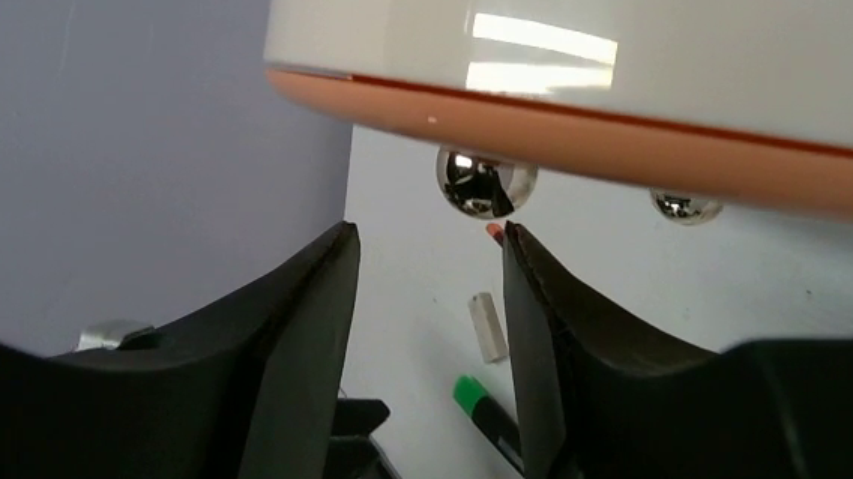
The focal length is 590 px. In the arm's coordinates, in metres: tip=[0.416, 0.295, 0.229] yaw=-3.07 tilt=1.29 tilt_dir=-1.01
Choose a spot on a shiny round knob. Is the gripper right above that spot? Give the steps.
Shiny round knob: pixel (482, 186)
Spot straight below the gripper: (849, 244)
Gap right in the picture ≈ 0.027 m, ignoring height (the point only appears left of the landing spot because of the viewpoint)
Gap up in the picture ≈ 0.011 m
Picture right, in the arm's axes = (cos(yaw), sin(yaw)) = (cos(-3.07), sin(-3.07)) = (-0.997, -0.072)
Picture up, in the arm's axes = (-sin(yaw), cos(yaw)) = (0.072, -0.997)
Move = gap right × picture right + gap up × picture up = 0.027 × (-0.997, -0.072) + 0.011 × (0.072, -0.997) = (-0.026, -0.013) m
New position = tip + move = (0.416, 0.295) + (-0.026, -0.013) = (0.390, 0.282) m
Distance to move = √((-0.026)² + (-0.013)²) = 0.029 m
Lined up (within 0.02 m)? 0.029 ≥ 0.02, so no
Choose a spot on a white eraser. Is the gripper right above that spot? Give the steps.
White eraser: pixel (482, 313)
Spot straight below the gripper: (849, 244)
Gap right in the picture ≈ -0.276 m
Gap up in the picture ≈ -0.055 m
Picture right, in the arm's axes = (cos(yaw), sin(yaw)) = (cos(-3.07), sin(-3.07)) = (-0.997, -0.072)
Picture up, in the arm's axes = (-sin(yaw), cos(yaw)) = (0.072, -0.997)
Move = gap right × picture right + gap up × picture up = -0.276 × (-0.997, -0.072) + (-0.055) × (0.072, -0.997) = (0.271, 0.075) m
New position = tip + move = (0.416, 0.295) + (0.271, 0.075) = (0.687, 0.370) m
Distance to move = √(0.271² + 0.075²) = 0.281 m
Lined up (within 0.02 m)? 0.281 ≥ 0.02, so no
